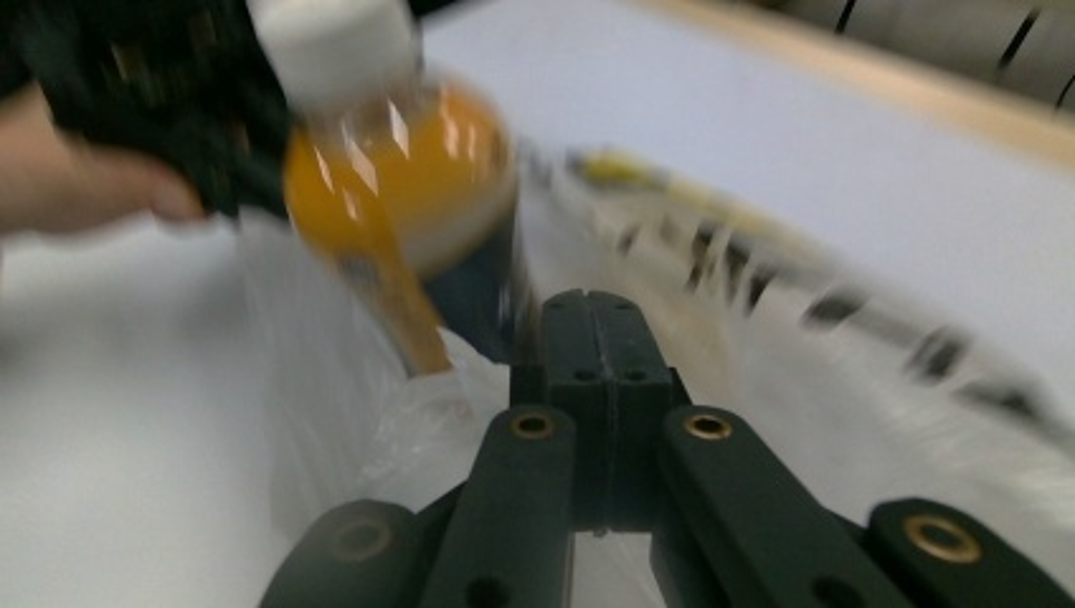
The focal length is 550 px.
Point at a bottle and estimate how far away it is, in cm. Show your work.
Location: (401, 186)
Edge pixels: (285, 198), (512, 160)
Size in the image = √((512 - 285)² + (198 - 160)²) = 230 px
Real size ≈ 5.4 cm
Depth = focal length × real size / size in the image = 550 × 5.4 / 230 = 12.9 cm
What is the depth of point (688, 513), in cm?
6.2
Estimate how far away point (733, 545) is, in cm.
5.1
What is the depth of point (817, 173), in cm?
28.8
